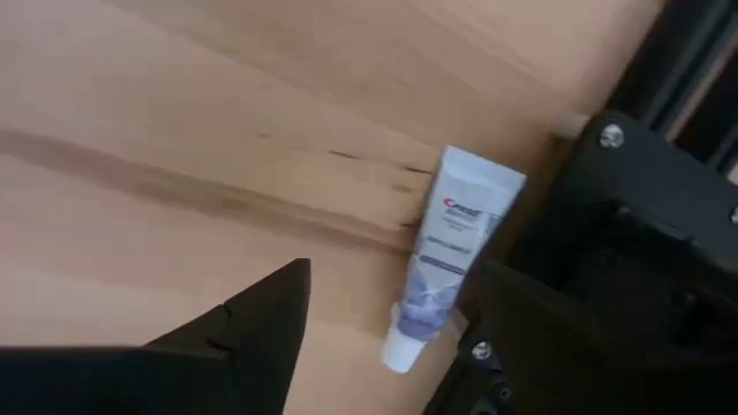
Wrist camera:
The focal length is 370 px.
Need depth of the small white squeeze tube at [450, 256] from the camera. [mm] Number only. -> 162
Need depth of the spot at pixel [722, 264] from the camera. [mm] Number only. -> 138
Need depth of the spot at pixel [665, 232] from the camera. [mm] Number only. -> 167
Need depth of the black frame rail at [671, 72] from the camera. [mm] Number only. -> 160
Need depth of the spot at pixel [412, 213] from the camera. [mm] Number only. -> 166
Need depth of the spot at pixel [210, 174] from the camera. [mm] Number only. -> 138
